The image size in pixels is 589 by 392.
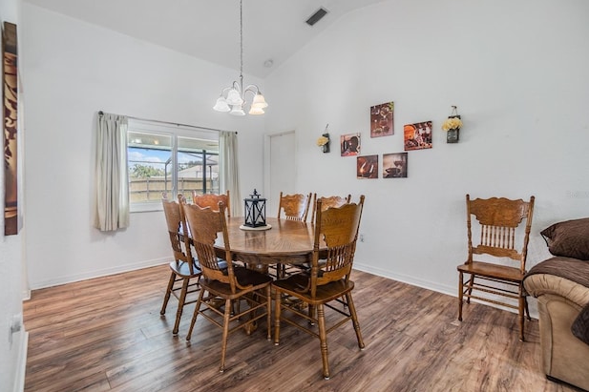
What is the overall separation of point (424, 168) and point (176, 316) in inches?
117

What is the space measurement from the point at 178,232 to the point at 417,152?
271cm

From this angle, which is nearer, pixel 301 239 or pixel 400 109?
pixel 301 239

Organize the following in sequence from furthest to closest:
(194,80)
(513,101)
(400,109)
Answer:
(194,80)
(400,109)
(513,101)

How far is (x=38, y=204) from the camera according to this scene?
315 centimetres

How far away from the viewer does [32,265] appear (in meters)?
3.12

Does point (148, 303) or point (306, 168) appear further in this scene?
point (306, 168)

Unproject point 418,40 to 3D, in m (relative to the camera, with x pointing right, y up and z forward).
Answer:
(1.44, 1.80, 3.23)

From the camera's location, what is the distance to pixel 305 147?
4531mm

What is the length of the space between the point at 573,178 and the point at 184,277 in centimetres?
329

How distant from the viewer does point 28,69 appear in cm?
303

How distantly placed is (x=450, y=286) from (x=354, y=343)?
5.04ft

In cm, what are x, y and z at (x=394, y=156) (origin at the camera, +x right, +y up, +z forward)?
(124, 48, 346)

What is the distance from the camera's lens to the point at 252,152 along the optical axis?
5.11 m

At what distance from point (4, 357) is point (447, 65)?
4018 mm

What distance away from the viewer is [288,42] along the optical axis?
4.30 m

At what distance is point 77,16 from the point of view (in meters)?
3.25

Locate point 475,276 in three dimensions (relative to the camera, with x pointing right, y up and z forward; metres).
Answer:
(1.60, -0.71, 2.46)

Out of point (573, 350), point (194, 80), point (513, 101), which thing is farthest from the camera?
point (194, 80)

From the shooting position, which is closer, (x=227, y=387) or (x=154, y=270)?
(x=227, y=387)

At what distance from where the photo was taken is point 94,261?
3.53 m

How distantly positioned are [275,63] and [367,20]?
1.70m

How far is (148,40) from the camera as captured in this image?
379 cm
